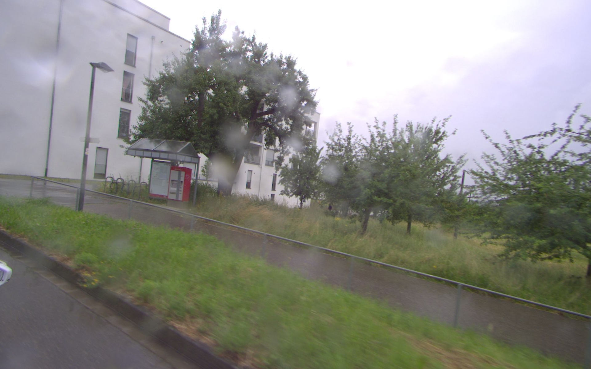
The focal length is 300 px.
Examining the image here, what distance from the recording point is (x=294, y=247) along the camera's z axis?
10855mm

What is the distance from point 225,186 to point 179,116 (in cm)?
540

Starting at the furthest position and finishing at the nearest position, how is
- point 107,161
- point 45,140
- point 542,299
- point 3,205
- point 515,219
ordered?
point 107,161 → point 45,140 → point 515,219 → point 542,299 → point 3,205

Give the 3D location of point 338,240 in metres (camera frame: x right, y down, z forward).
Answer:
(1.57, 1.73, 11.33)

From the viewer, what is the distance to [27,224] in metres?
5.50

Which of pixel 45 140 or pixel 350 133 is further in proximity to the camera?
pixel 45 140

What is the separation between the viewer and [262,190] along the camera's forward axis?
4285 centimetres

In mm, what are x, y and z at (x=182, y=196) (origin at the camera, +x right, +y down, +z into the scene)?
(-5400, 196, 14379)

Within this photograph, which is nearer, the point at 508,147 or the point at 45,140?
the point at 508,147

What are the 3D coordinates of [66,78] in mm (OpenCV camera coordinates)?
(-16589, -7935, 21840)

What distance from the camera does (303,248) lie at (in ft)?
34.7

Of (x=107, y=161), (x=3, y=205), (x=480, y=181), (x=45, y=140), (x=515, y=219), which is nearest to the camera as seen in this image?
(x=3, y=205)

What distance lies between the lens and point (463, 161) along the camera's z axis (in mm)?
20968

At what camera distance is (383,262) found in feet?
33.0

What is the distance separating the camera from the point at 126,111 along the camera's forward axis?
25371 mm

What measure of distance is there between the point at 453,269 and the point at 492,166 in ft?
16.6

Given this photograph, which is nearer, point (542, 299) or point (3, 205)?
point (3, 205)

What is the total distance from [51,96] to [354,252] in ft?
77.5

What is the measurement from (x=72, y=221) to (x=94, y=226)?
0.60 metres

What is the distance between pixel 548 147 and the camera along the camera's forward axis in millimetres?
11909

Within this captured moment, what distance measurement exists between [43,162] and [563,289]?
95.5ft

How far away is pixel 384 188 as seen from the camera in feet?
41.8

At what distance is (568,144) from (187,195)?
1645 centimetres
